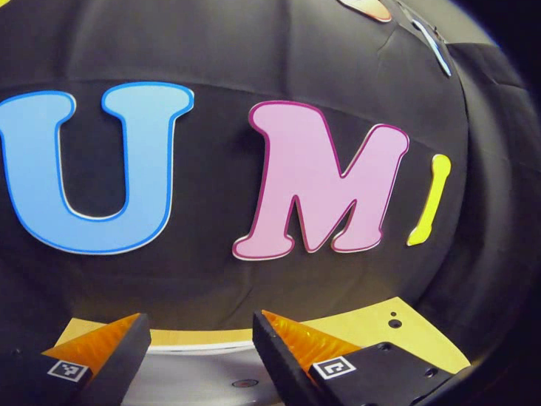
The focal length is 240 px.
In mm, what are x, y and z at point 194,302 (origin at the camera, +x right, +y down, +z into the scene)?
(-150, 247, 449)

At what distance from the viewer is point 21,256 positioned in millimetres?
250

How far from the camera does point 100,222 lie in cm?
29.5

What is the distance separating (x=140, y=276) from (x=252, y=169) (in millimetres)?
300

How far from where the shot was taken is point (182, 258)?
1.266 feet

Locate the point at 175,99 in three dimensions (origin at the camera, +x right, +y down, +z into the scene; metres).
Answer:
(-0.124, -0.168, 0.283)

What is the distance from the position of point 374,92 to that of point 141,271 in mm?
598

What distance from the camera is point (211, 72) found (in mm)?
292

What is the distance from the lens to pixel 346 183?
0.439m

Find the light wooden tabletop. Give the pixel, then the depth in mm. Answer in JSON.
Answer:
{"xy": [377, 329], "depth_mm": 628}

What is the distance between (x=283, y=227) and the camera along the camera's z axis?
0.430 metres

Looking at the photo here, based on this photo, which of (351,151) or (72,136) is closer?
(72,136)

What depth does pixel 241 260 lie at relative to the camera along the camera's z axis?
433 mm

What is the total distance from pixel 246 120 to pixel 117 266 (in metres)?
0.361

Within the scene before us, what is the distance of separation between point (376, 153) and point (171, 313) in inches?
22.90

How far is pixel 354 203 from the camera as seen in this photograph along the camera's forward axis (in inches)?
18.27

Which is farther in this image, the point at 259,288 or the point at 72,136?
the point at 259,288
